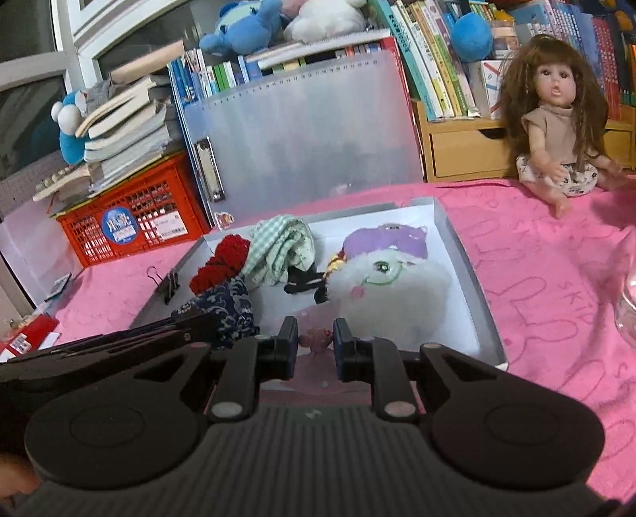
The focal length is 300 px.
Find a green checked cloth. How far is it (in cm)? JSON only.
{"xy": [281, 243], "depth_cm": 27.6}
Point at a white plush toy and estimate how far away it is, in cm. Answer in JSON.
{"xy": [318, 20], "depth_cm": 36.7}
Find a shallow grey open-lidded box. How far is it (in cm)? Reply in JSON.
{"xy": [469, 331], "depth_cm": 18.9}
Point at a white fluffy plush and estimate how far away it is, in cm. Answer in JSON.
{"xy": [392, 295], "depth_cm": 18.7}
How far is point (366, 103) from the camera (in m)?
0.378
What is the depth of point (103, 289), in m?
0.419
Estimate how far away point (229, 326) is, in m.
0.222
